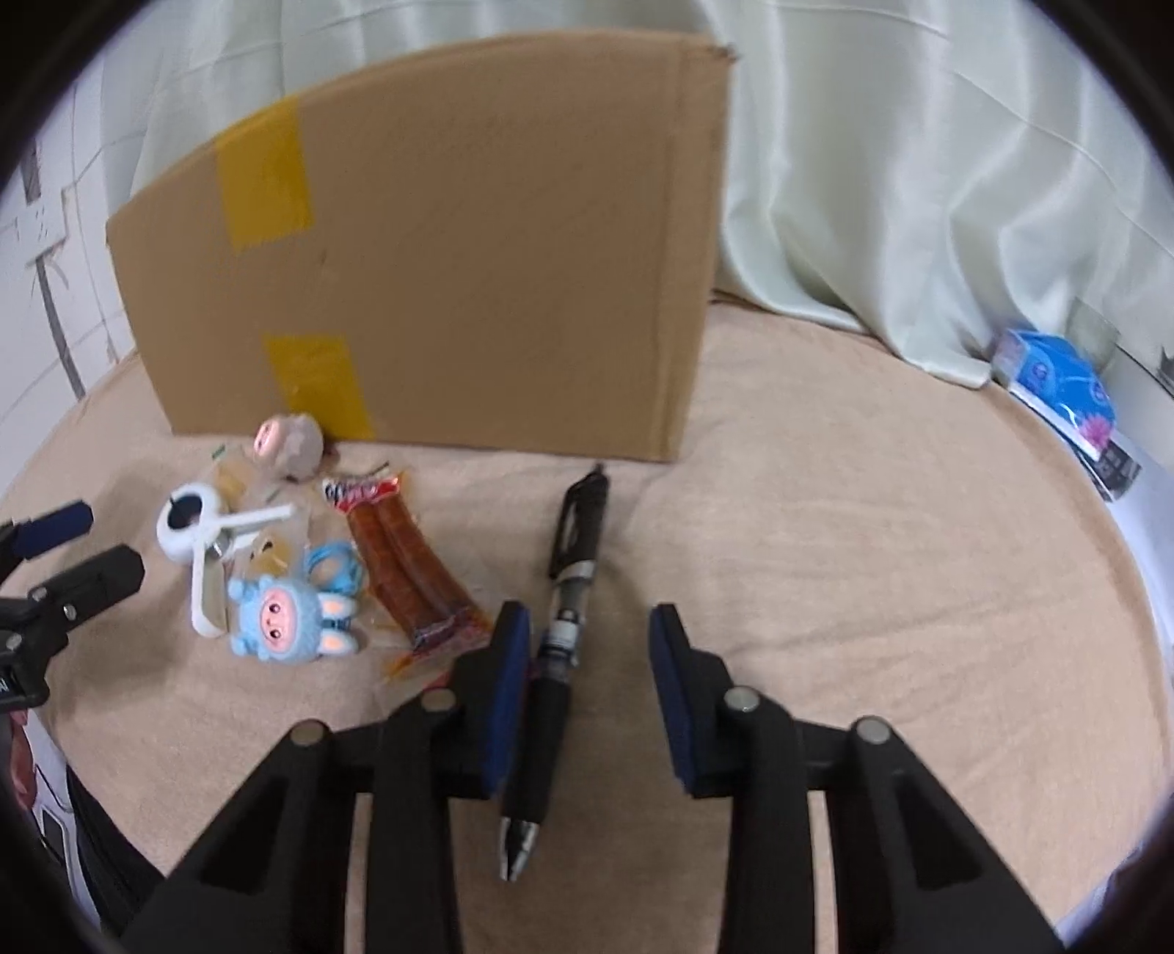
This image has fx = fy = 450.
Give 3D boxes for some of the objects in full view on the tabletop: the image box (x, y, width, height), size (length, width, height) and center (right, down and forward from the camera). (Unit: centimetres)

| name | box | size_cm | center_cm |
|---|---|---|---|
| blue plush doll keychain | [227, 543, 135, 120] | [5.1, 4.3, 2.3] | [-9.8, 4.1, 12.1] |

